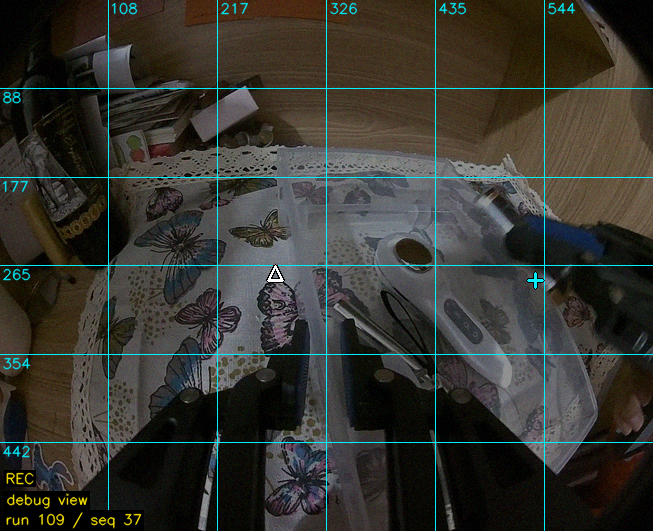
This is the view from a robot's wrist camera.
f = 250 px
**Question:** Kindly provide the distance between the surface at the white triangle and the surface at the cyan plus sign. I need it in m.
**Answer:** ~0.296 m

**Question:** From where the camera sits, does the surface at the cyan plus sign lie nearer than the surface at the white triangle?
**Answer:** No

